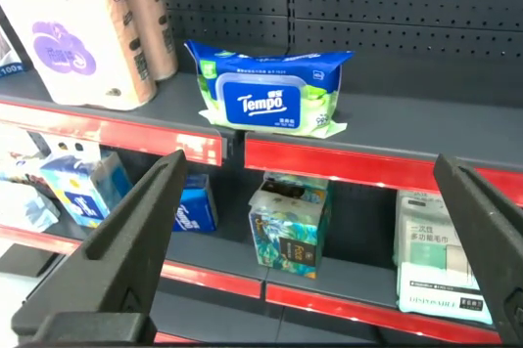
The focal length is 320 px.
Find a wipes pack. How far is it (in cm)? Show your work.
Position in the image: (270, 94)
Edge pixels: (199, 84), (336, 95)
Span in pixels = √((336 - 199)² + (95 - 84)²) = 137 px
Physical span ≈ 17.2 cm
Distance from the camera = focal length · physical span / span in pixels = 320 · 17.2 / 137 = 40.2 cm
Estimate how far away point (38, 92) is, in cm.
51.7
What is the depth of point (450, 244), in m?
0.655
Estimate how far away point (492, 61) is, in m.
0.571
